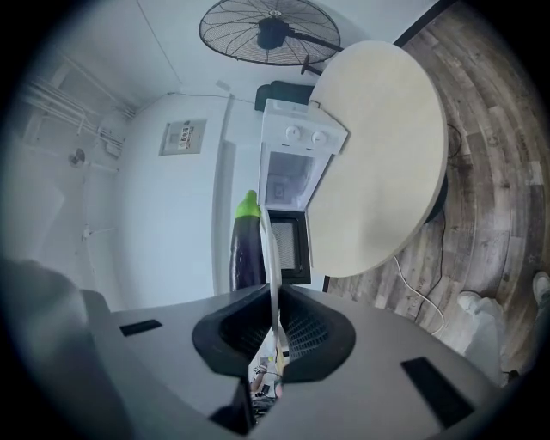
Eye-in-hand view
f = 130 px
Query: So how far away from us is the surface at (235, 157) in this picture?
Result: Looks like 54.0 inches.
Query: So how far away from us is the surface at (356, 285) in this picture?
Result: Looks like 44.8 inches.
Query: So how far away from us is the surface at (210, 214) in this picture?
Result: Looks like 48.9 inches.
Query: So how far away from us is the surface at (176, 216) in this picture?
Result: Looks like 46.7 inches.
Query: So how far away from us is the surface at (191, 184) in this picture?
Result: Looks like 46.7 inches.
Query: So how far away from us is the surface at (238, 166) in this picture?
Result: Looks like 54.5 inches.
